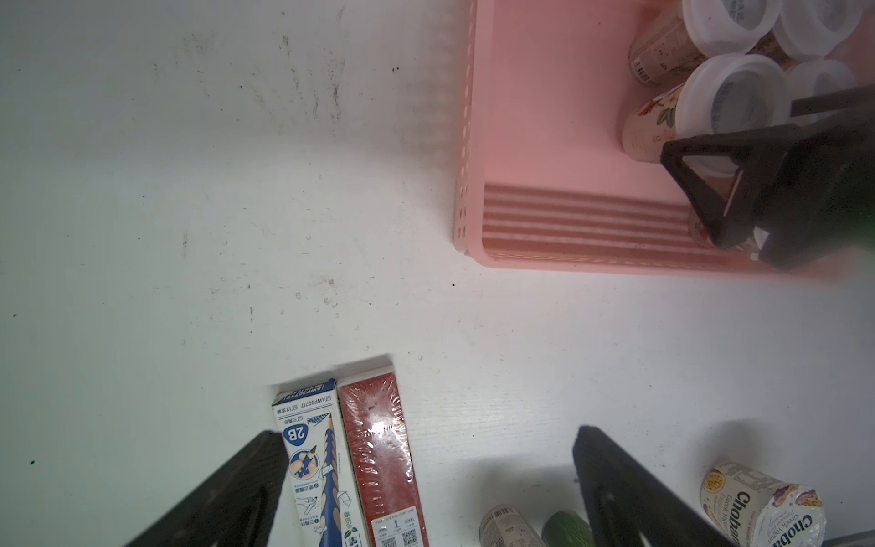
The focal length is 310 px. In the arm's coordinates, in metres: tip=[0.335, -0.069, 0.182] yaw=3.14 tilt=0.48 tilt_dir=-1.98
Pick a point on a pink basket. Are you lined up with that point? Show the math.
Pink basket: pixel (557, 203)
Spot straight below the gripper: (392, 325)
Error right in the picture ≈ 0.154 m
Error up in the picture ≈ 0.101 m
Picture right, in the arm's axes = (cos(yaw), sin(yaw)) = (cos(3.14), sin(3.14)) = (-1.000, 0.002)
Picture up, in the arm's axes = (-sin(yaw), cos(yaw)) = (-0.002, -1.000)
Move = error right × picture right + error up × picture up = 0.154 × (-1.000, 0.002) + 0.101 × (-0.002, -1.000) = (-0.154, -0.101) m
Target = tip + move = (0.335, -0.069) + (-0.154, -0.101) = (0.181, -0.170) m
Distance to move = √((-0.154)² + (-0.101)²) = 0.184 m
Lined up (within 0.02 m)? 0.184 ≥ 0.02, so no
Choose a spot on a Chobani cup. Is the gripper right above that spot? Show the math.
Chobani cup: pixel (764, 511)
Spot straight below the gripper: (392, 325)
Error right in the picture ≈ 0.340 m
Error up in the picture ≈ -0.168 m
Picture right, in the arm's axes = (cos(yaw), sin(yaw)) = (cos(3.14), sin(3.14)) = (-1.000, 0.002)
Picture up, in the arm's axes = (-sin(yaw), cos(yaw)) = (-0.002, -1.000)
Move = error right × picture right + error up × picture up = 0.340 × (-1.000, 0.002) + (-0.168) × (-0.002, -1.000) = (-0.340, 0.169) m
Target = tip + move = (0.335, -0.069) + (-0.340, 0.169) = (-0.005, 0.100) m
Distance to move = √((-0.340)² + 0.169²) = 0.380 m
Lined up (within 0.02 m)? 0.380 ≥ 0.02, so no
